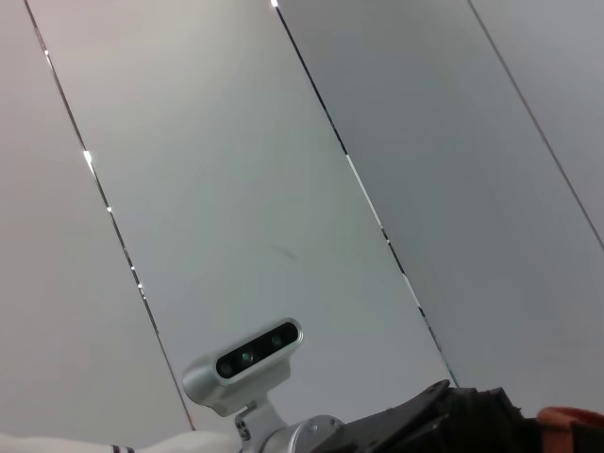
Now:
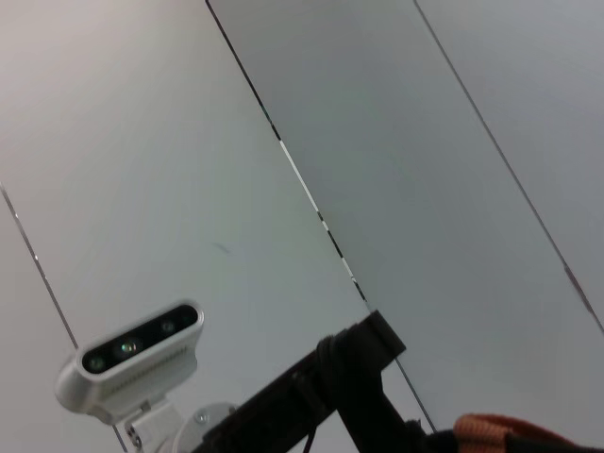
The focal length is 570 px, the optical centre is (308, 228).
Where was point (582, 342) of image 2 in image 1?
out of view
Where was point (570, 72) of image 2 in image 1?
out of view
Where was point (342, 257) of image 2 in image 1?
[402, 271]
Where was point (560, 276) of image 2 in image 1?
out of view
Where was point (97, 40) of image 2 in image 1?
[188, 63]
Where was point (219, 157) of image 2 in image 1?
[290, 173]
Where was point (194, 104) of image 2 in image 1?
[271, 124]
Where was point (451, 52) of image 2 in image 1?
[518, 84]
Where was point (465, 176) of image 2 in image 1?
[527, 200]
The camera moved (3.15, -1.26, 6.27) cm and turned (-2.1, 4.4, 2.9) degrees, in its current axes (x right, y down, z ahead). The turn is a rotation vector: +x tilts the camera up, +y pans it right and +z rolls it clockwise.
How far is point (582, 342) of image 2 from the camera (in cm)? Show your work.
Match in image 1: out of view, so can't triangulate
Depth ≈ 66.3 cm
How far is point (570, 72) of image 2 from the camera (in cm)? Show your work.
Match in image 1: out of view, so can't triangulate
Depth ≈ 60.4 cm
